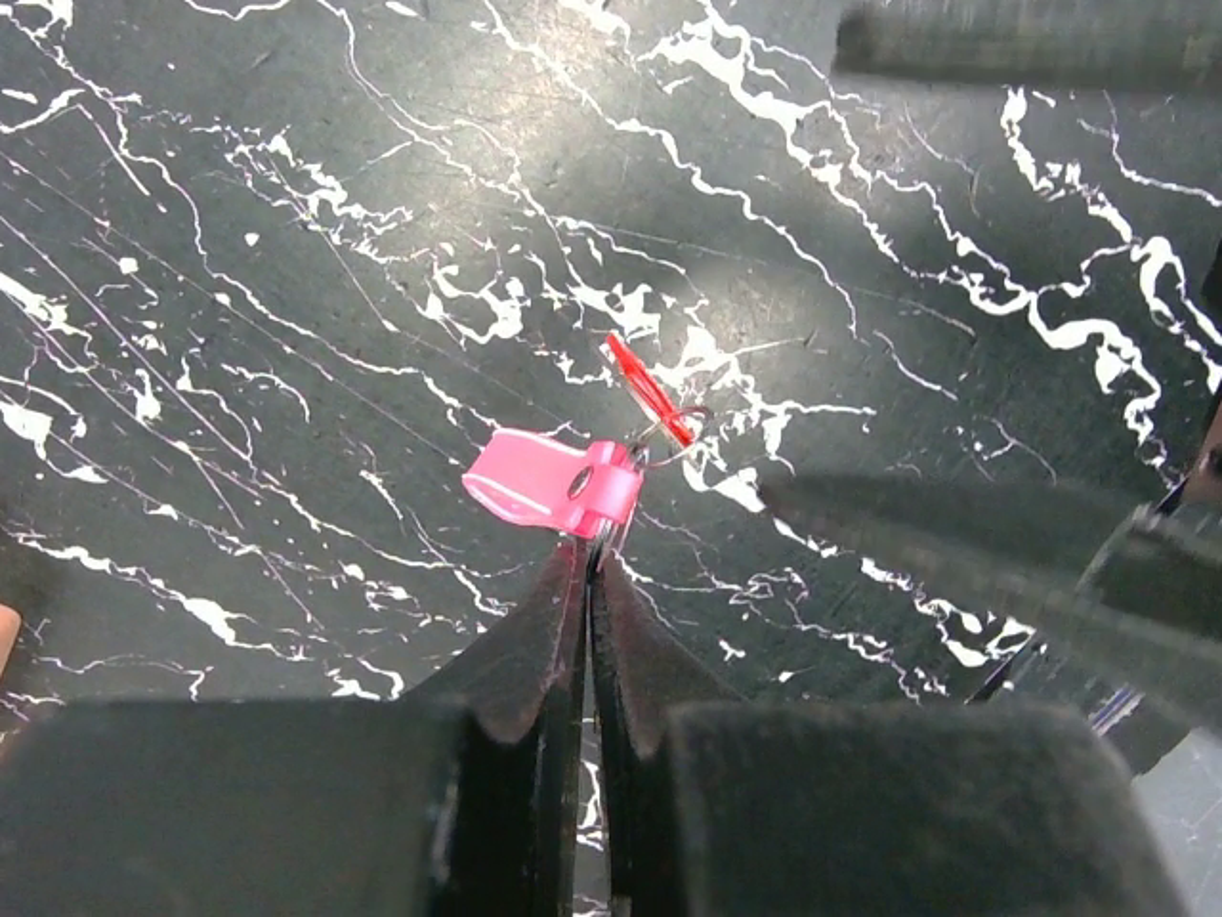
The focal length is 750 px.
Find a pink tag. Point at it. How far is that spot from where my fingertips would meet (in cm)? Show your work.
Where the fingertips would meet: at (587, 558), depth ≈ 14.9 cm
Pink tag: at (537, 482), depth ≈ 14.2 cm
Ahead = object depth - fingertip depth = 14.2 - 14.9 = -0.7 cm
Right of the fingertips ≈ -0.9 cm
Down from the fingertips ≈ -1.5 cm
Total distance = sqrt(ahead^2 + right^2 + down^2) = sqrt((-0.7)^2 + (-0.9)^2 + (-1.5)^2) = 1.9 cm
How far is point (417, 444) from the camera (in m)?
0.323
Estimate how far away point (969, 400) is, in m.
0.344
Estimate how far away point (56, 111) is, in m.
0.269
